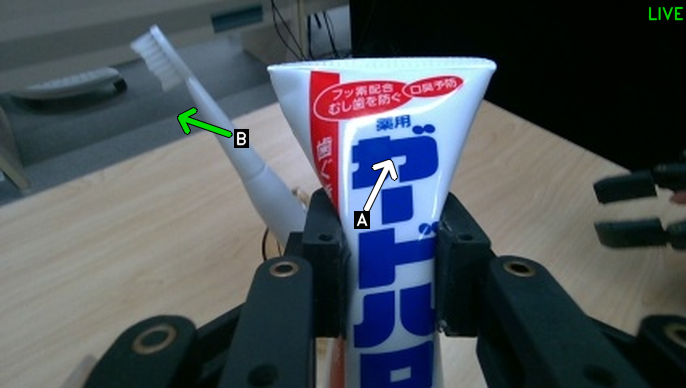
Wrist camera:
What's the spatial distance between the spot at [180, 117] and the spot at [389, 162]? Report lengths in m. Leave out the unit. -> 1.562
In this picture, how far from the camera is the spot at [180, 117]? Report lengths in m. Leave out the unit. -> 1.450
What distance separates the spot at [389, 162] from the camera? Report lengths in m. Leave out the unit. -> 0.082
